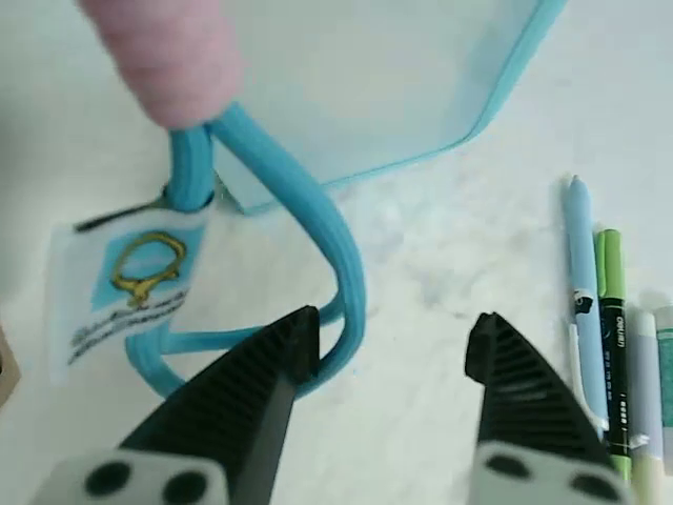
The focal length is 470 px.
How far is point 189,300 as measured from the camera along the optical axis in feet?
0.708

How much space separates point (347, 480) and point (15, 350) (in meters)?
0.148

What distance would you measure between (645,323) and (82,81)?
31.7cm

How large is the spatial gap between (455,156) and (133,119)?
0.569ft

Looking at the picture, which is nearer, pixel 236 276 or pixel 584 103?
pixel 236 276

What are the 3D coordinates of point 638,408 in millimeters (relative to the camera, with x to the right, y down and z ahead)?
(143, 77, 233)

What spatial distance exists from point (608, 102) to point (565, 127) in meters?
0.043

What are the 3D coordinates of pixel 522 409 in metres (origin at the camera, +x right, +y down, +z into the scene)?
(0.034, 0.030, 0.092)

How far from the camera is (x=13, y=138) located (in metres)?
0.223

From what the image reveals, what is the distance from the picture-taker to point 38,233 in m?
0.211

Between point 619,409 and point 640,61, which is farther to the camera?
point 640,61

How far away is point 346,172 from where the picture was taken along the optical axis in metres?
0.247

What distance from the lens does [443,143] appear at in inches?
10.38

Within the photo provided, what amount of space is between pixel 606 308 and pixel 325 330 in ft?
0.483

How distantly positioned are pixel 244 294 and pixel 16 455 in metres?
0.108

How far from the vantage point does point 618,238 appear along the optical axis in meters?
0.264

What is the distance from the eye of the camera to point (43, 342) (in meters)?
0.198

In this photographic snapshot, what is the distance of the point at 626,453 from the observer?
0.736ft

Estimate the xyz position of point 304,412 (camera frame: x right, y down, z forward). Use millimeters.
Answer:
(-19, 70, 209)

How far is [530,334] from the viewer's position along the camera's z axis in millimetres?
244

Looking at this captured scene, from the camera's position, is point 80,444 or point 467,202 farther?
point 467,202
